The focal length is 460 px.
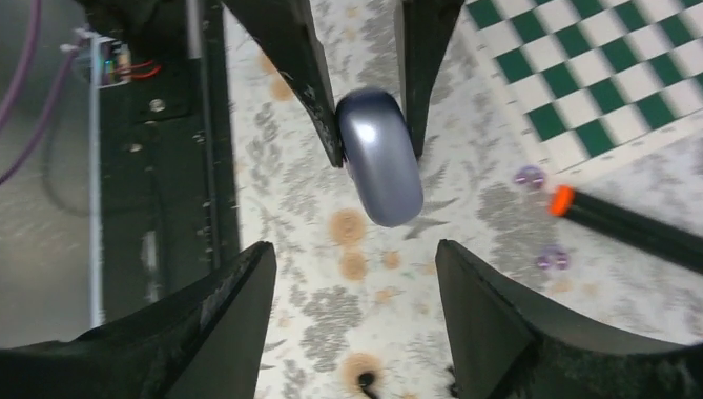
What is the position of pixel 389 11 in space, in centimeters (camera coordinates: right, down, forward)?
(4.5, -22.1, 53.1)

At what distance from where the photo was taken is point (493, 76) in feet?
1.656

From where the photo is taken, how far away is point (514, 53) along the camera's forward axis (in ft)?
1.670

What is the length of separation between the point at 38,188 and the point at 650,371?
0.603 m

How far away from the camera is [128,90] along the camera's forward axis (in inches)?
20.66

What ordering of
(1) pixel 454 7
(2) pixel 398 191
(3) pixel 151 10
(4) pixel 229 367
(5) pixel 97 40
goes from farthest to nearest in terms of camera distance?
(5) pixel 97 40 → (3) pixel 151 10 → (2) pixel 398 191 → (1) pixel 454 7 → (4) pixel 229 367

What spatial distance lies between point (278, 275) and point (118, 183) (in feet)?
0.683

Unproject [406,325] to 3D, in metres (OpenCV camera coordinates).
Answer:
(0.055, 0.127, 0.457)

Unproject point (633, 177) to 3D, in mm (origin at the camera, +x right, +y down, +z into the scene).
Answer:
(298, -23, 472)

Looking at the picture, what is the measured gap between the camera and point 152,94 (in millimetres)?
519

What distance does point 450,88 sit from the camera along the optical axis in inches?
19.92

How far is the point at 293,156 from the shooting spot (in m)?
0.501

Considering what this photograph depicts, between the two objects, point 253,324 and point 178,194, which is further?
point 178,194

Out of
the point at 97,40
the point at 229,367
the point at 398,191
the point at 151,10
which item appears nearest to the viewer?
the point at 229,367

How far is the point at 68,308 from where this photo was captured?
479 mm

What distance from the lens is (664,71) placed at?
1.618 ft

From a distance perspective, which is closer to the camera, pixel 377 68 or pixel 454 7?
pixel 454 7

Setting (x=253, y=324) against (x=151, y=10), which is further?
(x=151, y=10)

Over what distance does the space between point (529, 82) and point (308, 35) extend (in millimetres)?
413

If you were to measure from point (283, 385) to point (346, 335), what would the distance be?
7.9 centimetres

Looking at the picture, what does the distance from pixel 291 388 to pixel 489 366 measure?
395 mm

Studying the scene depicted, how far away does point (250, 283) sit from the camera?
0.117 meters
